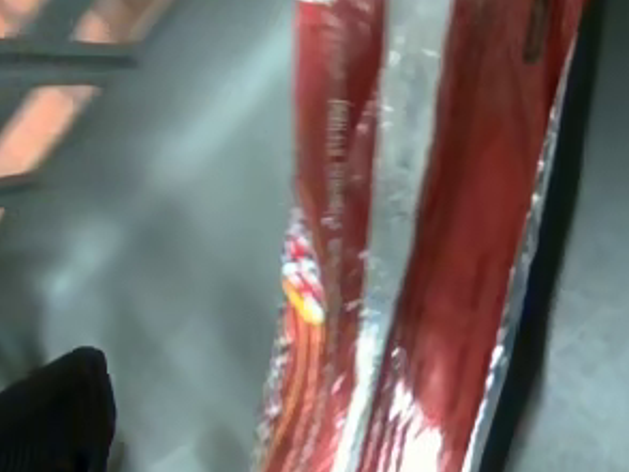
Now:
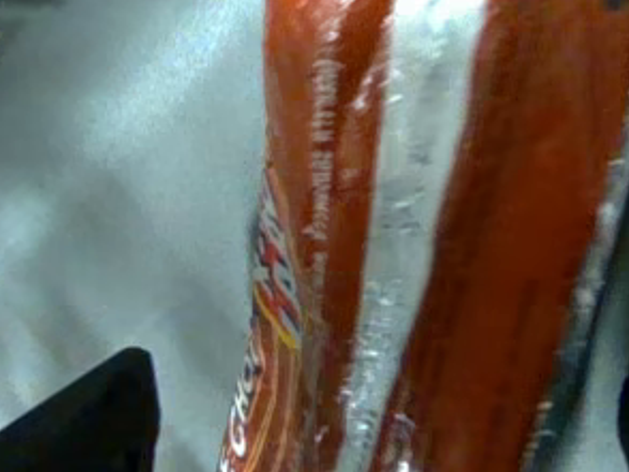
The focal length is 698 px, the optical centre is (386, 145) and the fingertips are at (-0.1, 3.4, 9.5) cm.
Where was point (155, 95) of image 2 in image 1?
[207, 135]
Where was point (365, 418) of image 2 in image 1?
[371, 362]
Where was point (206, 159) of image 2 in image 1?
[246, 184]
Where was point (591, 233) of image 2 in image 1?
[526, 214]
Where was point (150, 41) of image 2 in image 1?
[205, 94]
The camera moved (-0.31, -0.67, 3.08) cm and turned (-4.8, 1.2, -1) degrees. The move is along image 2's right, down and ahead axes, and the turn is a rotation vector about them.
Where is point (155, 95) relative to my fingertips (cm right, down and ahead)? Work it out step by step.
Match in image 1: (207, 135)
Lens distortion: small
Corrected for the turn = (207, 135) rotated by (4.8, -1.2, 1) degrees = (191, 73)
Parallax in x = 191 - 155 = 36 px
Pixels from centre = 191 - 386 = -195 px
Depth = (focal length * move right - pixels from centre * move ahead) / parallax = (698 * (-0.31) - (-195) * 3.08) / 36 = (-216.38 - (-600.6)) / 36 = 384.22 / 36 = 10.7 cm
Right of the camera = (x - centre x) * depth / focal length = (155 - 386) * 10.7 / 698 = -3.5 cm
Down from the camera = (y - centre y) * depth / focal length = (95 - 145) * 10.7 / 698 = -0.8 cm
From the fingertips = (right, down, depth) - fingertips = (-3.5, -0.8, 10.7) - (-0.1, 3.4, 9.5) = (-3.4, -4.2, 1.2) cm
Between the fingers? no
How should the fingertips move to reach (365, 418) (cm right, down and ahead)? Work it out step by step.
Match in image 1: (371, 362)
Lens distortion: small
Corrected for the turn = (371, 362) rotated by (4.8, -1.2, 1) degrees = (354, 299)
Parallax in y = 299 - 418 = -119 px
Pixels from centre = 299 - 145 = 154 px
Depth = (focal length * move down - pixels from centre * move ahead) / parallax = (698 * (-0.67) - 154 * 3.08) / (-119) = (-467.66 - 474.32) / (-119) = -941.98 / (-119) = 7.9 cm
Right of the camera = (x - centre x) * depth / focal length = (365 - 386) * 7.9 / 698 = -0.2 cm
Down from the camera = (y - centre y) * depth / focal length = (418 - 145) * 7.9 / 698 = 3.1 cm
From the fingertips = (right, down, depth) - fingertips = (-0.2, 3.1, 7.9) - (-0.1, 3.4, 9.5) = (-0.1, -0.3, -1.6) cm
Between the fingers? yes
